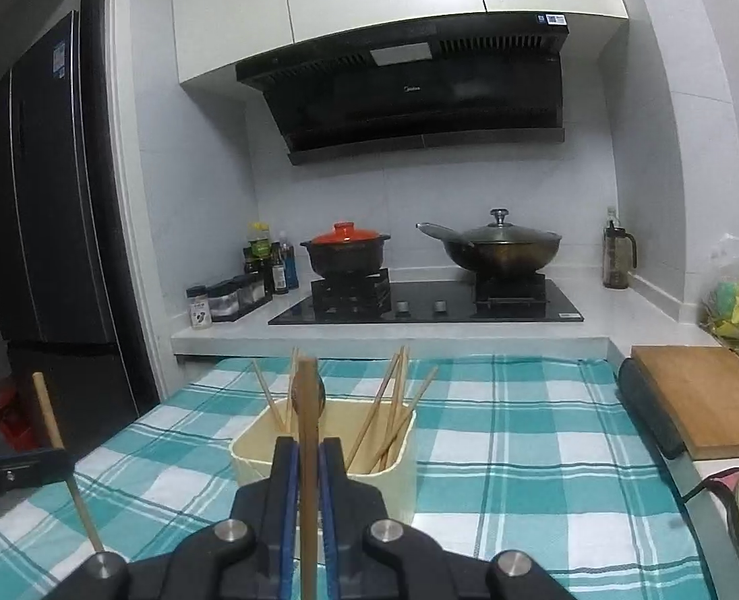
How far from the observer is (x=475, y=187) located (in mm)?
1264

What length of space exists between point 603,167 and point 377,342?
0.95 metres

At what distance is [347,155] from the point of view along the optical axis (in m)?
1.34

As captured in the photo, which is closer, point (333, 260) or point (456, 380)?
point (456, 380)

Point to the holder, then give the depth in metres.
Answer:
(396, 492), 0.320 metres

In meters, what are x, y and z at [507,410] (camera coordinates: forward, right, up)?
(0.604, 0.218, -0.165)

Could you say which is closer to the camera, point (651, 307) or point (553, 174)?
point (651, 307)

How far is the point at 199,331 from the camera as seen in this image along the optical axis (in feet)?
3.25

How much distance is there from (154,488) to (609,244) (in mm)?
1261

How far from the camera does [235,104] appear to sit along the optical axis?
1.31 m

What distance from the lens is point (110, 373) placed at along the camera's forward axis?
3.265ft

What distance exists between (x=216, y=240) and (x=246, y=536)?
4.036ft

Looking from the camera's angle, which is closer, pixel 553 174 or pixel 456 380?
pixel 456 380

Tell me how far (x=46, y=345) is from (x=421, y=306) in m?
1.23

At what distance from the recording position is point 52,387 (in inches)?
44.66

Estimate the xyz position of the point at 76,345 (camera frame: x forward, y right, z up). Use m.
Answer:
(1.035, -0.893, -0.125)

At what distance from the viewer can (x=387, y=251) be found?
1389mm

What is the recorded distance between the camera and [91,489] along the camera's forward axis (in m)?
0.44
